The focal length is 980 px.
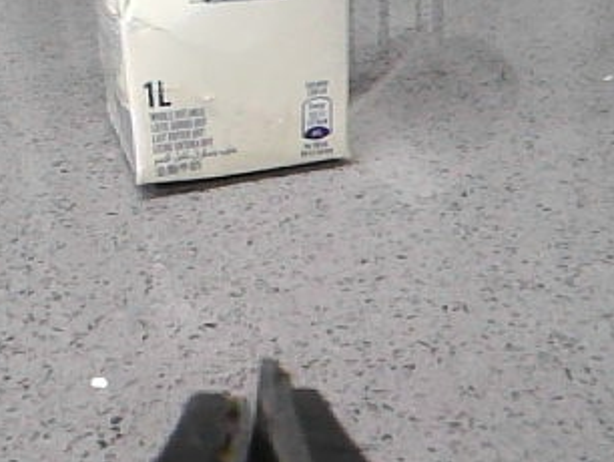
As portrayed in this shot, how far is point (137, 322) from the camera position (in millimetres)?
257

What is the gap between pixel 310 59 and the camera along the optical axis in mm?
314

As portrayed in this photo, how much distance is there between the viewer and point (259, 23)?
30.2cm

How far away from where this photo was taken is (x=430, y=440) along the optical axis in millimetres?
213

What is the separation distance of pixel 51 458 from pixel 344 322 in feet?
0.268

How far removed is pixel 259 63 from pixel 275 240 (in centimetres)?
5.8

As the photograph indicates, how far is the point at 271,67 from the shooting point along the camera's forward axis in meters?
0.311

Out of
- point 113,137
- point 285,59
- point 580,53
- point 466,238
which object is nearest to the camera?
point 466,238

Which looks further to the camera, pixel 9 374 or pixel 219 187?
pixel 219 187

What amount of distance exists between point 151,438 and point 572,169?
0.579 ft

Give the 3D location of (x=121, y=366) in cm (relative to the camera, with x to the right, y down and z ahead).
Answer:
(-4.6, 3.3, 24.0)

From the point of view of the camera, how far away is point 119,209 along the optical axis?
1.033ft

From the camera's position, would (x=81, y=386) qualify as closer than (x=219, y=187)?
Yes

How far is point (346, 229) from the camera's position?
0.297m

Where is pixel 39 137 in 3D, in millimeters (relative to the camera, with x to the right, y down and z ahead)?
(-102, -36, 369)

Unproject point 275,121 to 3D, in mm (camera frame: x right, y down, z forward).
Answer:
(-10, -36, 322)

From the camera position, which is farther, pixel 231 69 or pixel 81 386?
pixel 231 69

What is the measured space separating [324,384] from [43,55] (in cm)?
28.3

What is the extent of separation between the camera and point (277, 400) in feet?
0.377

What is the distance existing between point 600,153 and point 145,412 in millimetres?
188

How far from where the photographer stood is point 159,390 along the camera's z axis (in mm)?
231

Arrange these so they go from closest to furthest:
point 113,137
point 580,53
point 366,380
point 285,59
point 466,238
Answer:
point 366,380
point 466,238
point 285,59
point 113,137
point 580,53

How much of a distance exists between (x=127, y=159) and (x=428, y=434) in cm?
17.4
